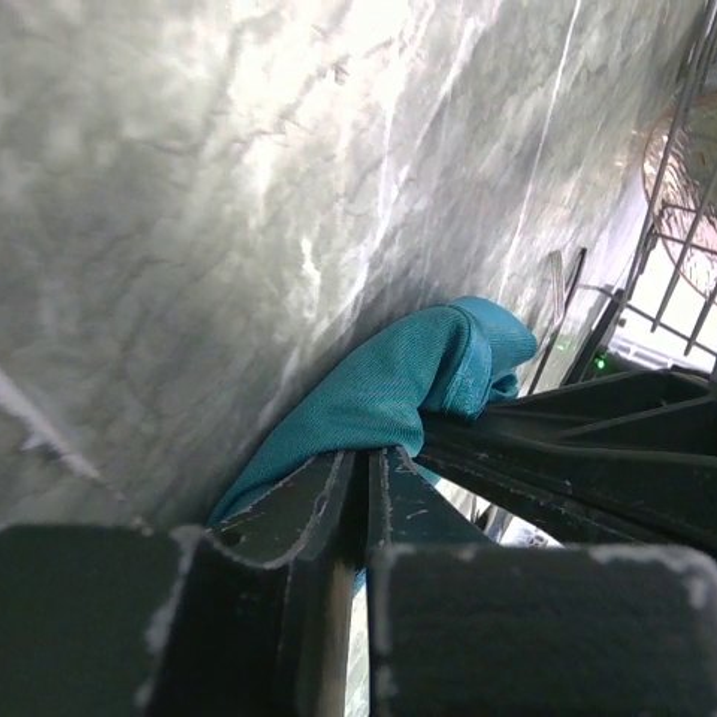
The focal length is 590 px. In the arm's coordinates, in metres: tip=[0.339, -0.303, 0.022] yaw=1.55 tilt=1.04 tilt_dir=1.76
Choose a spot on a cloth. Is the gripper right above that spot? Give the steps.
Cloth: pixel (447, 359)
Going straight down, the gripper lands at: (367, 431)
Gap right in the image ≈ 0.015 m
Gap up in the image ≈ 0.019 m
Image right, in the arm's axes = (cos(yaw), sin(yaw)) = (cos(1.55), sin(1.55)) = (0.021, 1.000)
Image up, in the arm's axes = (-sin(yaw), cos(yaw)) = (-1.000, 0.021)
Move = gap right × image right + gap up × image up = 0.015 × (0.021, 1.000) + 0.019 × (-1.000, 0.021) = (-0.019, 0.015) m
New position = tip + move = (0.339, -0.303) + (-0.019, 0.015) = (0.320, -0.288) m
Length of the move = √((-0.019)² + 0.015²) = 0.024 m
Lined up (within 0.02 m)? 0.024 ≥ 0.02, so no
